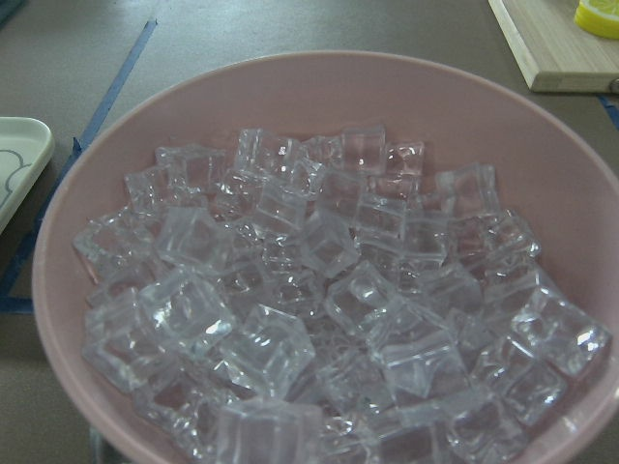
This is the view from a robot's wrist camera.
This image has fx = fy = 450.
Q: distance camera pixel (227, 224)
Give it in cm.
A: 20 centimetres.
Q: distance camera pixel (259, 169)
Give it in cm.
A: 22 centimetres.
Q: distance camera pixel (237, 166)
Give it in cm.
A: 22 centimetres.
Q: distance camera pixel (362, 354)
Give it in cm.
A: 15 centimetres.
